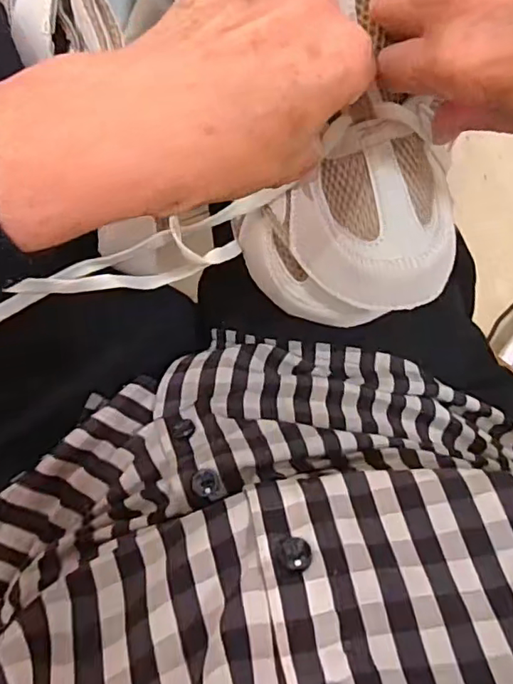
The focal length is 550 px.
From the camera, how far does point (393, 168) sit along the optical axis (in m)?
0.237

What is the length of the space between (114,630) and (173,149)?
165 millimetres

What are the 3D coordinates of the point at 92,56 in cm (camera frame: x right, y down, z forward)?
(-4.7, -8.1, 14.5)

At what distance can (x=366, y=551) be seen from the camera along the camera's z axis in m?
0.213

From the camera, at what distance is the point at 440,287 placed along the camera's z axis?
270 mm

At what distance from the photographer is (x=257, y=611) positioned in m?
0.202

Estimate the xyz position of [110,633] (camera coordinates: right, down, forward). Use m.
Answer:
(-0.048, 0.094, 0.214)

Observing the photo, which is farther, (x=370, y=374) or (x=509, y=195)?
(x=509, y=195)

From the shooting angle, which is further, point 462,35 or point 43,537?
point 43,537

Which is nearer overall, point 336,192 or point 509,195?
point 336,192

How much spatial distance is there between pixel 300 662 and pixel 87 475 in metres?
0.152

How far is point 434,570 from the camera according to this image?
0.210m

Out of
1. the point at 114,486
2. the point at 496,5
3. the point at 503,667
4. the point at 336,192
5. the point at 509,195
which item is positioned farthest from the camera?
the point at 509,195

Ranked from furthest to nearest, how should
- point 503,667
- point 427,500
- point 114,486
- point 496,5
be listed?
point 114,486
point 427,500
point 503,667
point 496,5

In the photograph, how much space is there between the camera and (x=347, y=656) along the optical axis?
0.198 m

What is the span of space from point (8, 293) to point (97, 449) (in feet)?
0.309

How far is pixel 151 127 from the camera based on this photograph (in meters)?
0.140

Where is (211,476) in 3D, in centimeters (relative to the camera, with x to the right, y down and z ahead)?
(-1.9, 5.7, 26.9)

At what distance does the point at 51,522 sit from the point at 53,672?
0.105 m

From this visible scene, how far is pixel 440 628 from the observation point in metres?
0.200

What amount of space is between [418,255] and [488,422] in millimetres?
136

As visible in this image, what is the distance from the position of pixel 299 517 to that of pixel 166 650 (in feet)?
0.192

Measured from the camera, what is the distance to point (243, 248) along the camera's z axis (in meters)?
0.315
